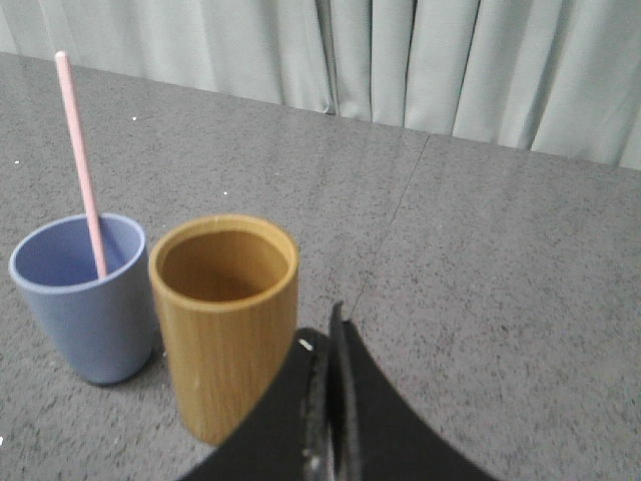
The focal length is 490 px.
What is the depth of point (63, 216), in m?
0.517
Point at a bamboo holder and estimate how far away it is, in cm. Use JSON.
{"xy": [223, 271], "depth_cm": 32.1}
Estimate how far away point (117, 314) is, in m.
0.308
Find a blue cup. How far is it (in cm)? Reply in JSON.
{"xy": [96, 320], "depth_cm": 30.1}
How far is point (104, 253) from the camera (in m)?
0.342
